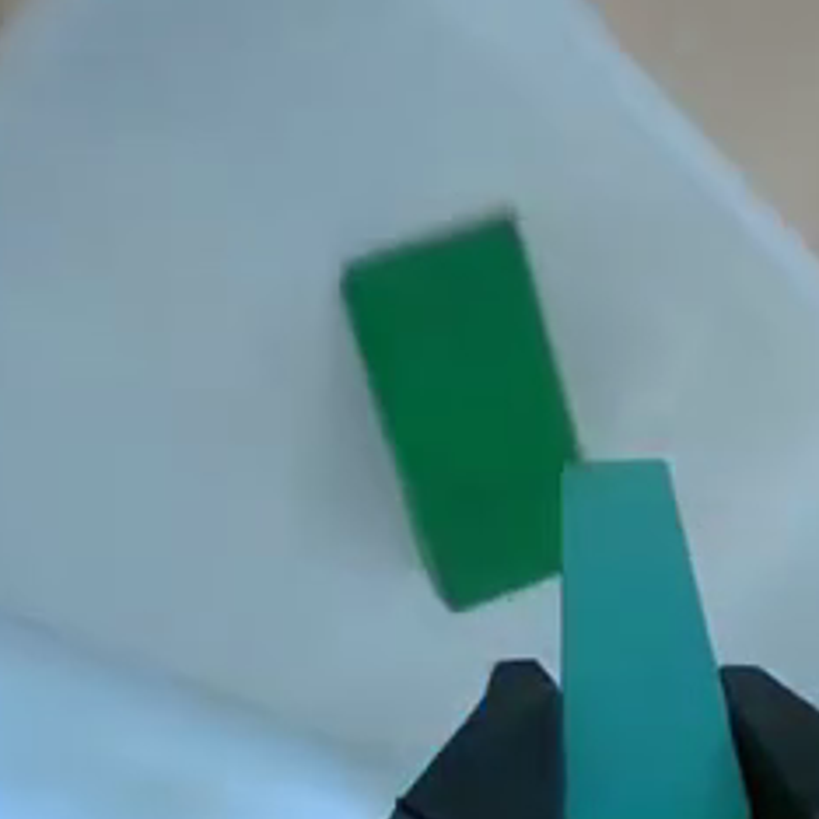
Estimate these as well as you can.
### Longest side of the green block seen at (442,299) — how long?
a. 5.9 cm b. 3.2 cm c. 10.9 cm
a

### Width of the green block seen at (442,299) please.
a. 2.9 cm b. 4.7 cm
a

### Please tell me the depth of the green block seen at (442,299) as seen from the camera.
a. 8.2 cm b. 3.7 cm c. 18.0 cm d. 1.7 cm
c

